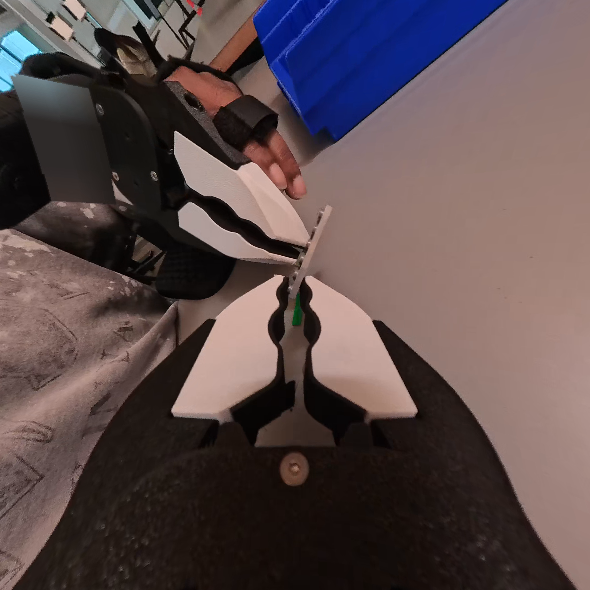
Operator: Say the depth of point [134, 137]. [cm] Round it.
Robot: It's roughly 14 cm from the lens.
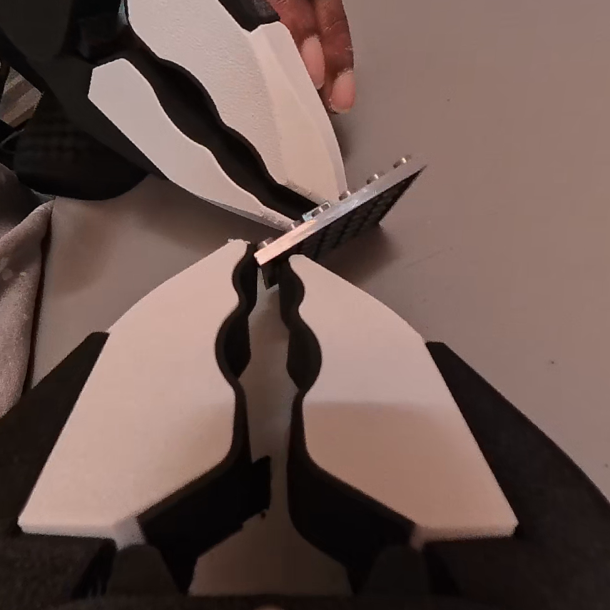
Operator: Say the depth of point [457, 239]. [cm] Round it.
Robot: It's roughly 17 cm from the lens.
